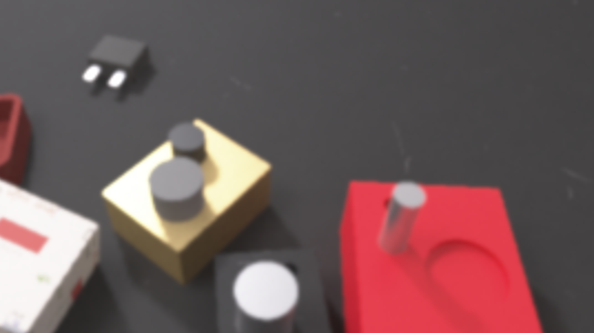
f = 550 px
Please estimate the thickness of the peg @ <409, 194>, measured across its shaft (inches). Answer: 0.6
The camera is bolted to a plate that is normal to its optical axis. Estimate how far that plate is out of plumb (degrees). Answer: 48
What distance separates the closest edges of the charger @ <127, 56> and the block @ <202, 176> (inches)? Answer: 3.7
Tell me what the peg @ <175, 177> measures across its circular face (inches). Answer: 1.2
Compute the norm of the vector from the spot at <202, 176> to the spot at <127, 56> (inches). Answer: 7.0
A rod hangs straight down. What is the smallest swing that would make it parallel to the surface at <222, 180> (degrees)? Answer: 90
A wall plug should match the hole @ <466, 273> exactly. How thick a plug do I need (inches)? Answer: 1.7
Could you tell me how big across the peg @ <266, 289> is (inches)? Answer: 1.1
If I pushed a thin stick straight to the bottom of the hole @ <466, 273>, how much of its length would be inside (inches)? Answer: 0.2
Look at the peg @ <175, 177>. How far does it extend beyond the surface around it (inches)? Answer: 0.8
